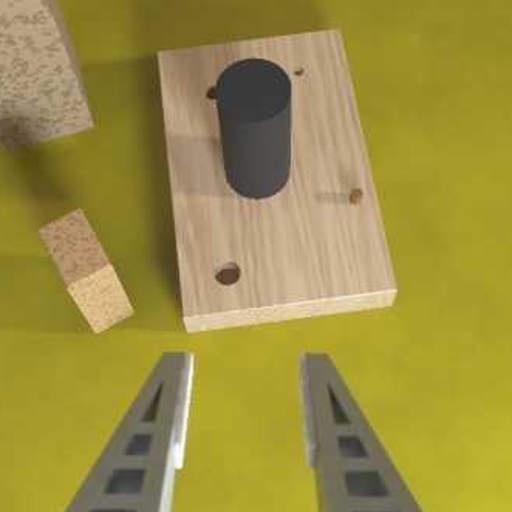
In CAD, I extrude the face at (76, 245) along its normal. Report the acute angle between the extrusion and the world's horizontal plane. 90 degrees
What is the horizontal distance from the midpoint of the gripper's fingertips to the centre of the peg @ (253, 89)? 14.9 centimeters
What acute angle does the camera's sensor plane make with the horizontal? 23 degrees
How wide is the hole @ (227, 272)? 1.2 centimeters
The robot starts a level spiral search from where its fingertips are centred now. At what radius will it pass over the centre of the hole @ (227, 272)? 9.9 centimeters
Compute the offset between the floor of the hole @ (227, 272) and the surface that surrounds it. 0.9 centimeters
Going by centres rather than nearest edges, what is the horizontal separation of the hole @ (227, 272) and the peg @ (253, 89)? 5.3 centimeters
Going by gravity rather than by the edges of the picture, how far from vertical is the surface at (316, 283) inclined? 90 degrees
